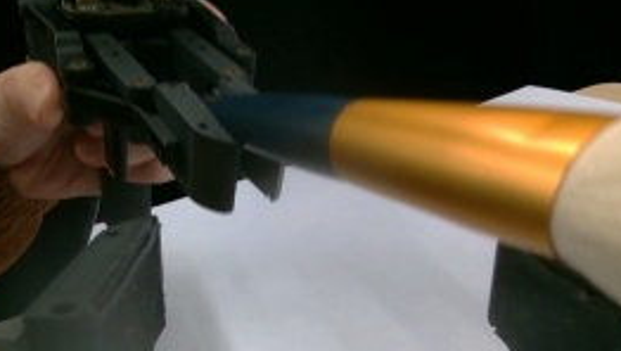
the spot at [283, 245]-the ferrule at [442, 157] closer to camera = ferrule at [442, 157]
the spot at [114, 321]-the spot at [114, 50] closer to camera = spot at [114, 321]
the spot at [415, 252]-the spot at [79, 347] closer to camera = spot at [79, 347]
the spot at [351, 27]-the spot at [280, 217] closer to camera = spot at [280, 217]
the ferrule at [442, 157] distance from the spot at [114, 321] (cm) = 5.5
